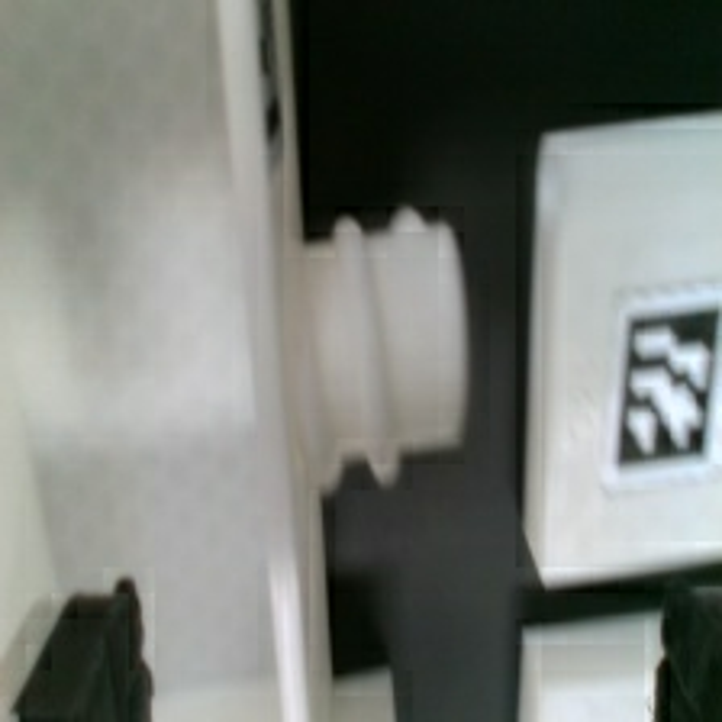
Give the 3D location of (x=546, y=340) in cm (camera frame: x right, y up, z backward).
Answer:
(3.6, 0.2, -10.3)

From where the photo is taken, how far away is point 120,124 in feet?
0.315

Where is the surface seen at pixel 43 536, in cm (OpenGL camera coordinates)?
(-7.1, -2.3, -11.3)

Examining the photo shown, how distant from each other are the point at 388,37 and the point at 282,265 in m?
0.045

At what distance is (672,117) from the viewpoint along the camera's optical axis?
104 mm

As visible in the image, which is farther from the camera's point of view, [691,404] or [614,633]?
[614,633]

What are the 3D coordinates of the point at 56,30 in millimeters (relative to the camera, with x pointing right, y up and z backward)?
(-56, 33, -92)

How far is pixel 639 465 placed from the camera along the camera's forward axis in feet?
0.353

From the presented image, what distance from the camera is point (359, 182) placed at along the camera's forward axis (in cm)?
10.4

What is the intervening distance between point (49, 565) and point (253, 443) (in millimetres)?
49

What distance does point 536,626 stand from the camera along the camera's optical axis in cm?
13.0

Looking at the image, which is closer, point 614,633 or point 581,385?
point 581,385

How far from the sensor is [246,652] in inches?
4.82

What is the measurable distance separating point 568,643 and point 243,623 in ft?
0.262

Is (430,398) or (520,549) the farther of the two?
(520,549)

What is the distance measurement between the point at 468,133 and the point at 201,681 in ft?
0.310

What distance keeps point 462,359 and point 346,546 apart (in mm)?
61

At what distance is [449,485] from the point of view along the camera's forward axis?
120 mm

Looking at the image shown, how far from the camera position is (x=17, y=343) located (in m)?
0.104

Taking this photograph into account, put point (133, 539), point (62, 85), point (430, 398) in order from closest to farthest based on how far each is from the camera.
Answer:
point (430, 398), point (62, 85), point (133, 539)

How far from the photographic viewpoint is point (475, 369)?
0.375 ft

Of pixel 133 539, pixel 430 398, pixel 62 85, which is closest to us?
pixel 430 398
